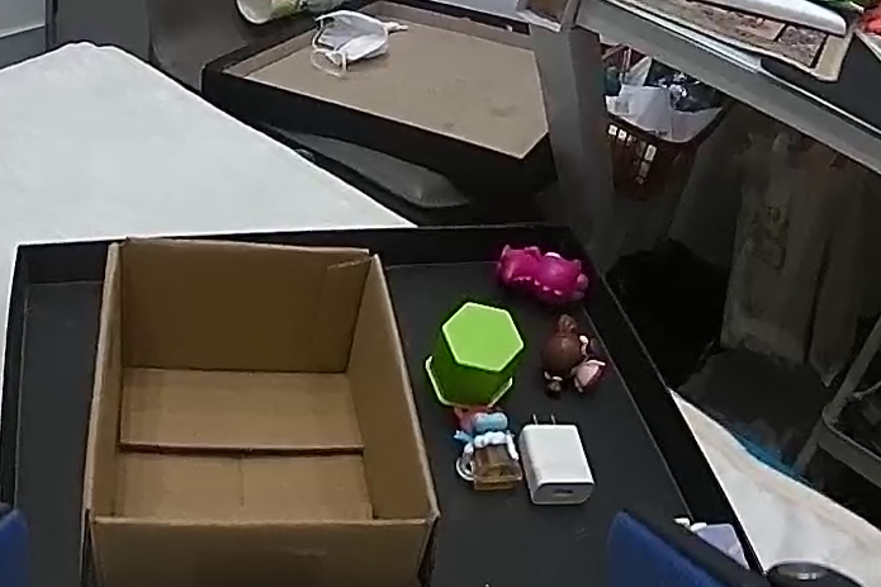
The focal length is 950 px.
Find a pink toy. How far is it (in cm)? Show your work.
Location: (540, 270)
Edge pixels: (496, 259), (587, 293)
Size in the image = sqrt((587 - 496)**2 + (293 - 259)**2) = 97 px
Actual size ~ 7.1 cm
Depth = focal length * actual size / size in the image = 950 * 7.1 / 97 = 69.5 cm
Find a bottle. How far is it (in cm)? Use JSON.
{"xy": [489, 445], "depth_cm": 54.6}
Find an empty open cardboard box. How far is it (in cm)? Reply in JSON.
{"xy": [249, 431], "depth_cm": 54.5}
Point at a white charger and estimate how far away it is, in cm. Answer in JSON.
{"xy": [557, 464], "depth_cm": 53.9}
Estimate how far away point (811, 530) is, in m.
0.52
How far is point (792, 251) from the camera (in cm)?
84.6
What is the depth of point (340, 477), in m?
0.52
